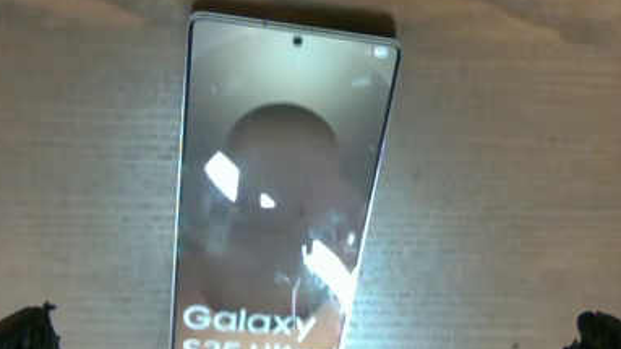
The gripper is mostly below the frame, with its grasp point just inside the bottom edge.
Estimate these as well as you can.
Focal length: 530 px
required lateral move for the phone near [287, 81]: Left.
